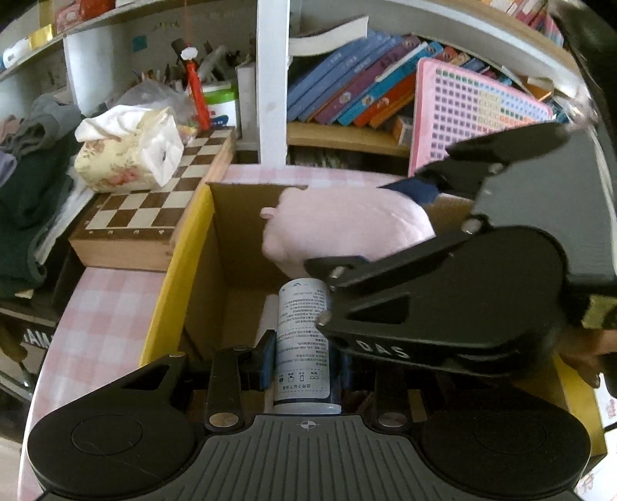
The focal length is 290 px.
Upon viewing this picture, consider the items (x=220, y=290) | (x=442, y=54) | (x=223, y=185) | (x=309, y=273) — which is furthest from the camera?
(x=442, y=54)

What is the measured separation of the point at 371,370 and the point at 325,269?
0.06m

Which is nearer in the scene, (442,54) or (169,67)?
(442,54)

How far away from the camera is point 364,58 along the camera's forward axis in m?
0.38

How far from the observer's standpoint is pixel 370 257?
13.9cm

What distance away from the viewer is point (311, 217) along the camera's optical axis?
0.16 meters

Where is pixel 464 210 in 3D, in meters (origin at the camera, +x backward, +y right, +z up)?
(-0.201, 0.122, 0.043)

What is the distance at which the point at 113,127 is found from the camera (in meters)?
0.25

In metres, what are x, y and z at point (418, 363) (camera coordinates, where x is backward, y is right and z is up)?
(-0.074, 0.031, -0.027)

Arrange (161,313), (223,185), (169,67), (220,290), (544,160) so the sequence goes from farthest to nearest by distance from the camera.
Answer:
(169,67), (220,290), (223,185), (161,313), (544,160)

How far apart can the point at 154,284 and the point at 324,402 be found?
0.23 metres

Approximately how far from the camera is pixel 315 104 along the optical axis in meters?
0.44

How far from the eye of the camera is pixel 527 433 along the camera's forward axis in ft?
0.14

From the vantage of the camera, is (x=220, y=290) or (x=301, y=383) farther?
(x=220, y=290)

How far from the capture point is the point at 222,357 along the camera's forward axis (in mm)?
92

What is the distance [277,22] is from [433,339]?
0.40 m

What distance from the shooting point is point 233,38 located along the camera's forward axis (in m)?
0.47

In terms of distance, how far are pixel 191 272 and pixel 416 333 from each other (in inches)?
5.13

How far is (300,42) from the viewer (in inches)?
12.72

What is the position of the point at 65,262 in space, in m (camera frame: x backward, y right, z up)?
(-0.253, -0.293, 0.005)

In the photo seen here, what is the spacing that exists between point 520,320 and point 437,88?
44.7 cm

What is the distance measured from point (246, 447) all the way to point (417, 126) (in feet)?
1.49

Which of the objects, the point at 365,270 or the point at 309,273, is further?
the point at 309,273
